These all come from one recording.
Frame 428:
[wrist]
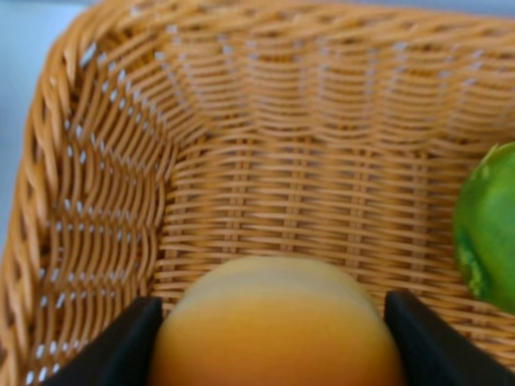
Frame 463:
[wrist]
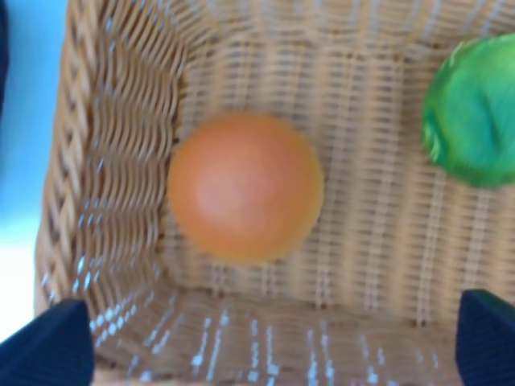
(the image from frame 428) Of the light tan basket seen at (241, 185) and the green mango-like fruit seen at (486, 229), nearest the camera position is the green mango-like fruit.
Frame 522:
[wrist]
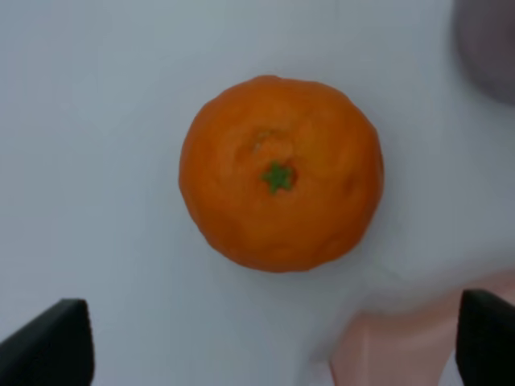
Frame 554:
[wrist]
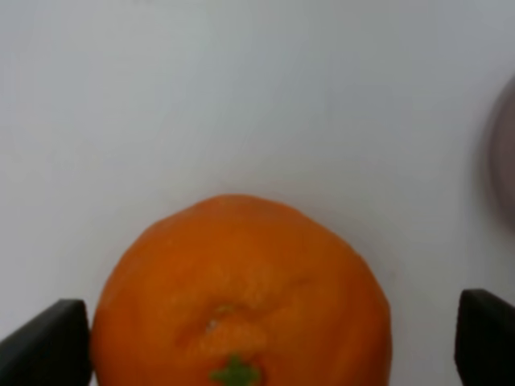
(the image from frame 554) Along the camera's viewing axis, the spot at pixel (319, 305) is 0.10 m out.
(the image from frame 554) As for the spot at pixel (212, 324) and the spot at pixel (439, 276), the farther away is the spot at pixel (439, 276).
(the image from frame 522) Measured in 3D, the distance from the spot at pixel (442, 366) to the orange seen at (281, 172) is 0.10 m.
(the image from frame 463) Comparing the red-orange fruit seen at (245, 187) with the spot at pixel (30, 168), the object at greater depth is the spot at pixel (30, 168).
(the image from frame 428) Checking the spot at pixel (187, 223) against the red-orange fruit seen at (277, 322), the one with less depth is the red-orange fruit seen at (277, 322).
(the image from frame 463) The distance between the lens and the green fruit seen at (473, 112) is 0.19 m.
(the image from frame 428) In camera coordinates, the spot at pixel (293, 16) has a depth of 0.15 m.
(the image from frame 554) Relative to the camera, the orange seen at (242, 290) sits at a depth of 0.10 m.
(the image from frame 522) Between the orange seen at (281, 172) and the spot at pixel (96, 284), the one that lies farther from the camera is the spot at pixel (96, 284).
